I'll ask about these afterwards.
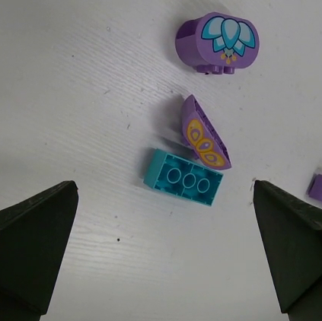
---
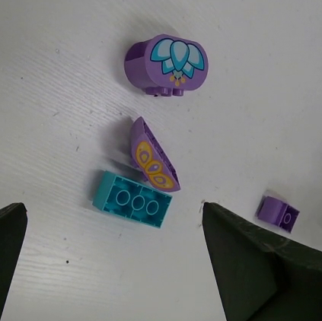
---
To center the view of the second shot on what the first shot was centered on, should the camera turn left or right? Left.
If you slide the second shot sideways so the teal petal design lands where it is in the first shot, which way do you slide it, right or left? Right.
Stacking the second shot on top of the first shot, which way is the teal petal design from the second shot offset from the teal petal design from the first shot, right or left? Left.
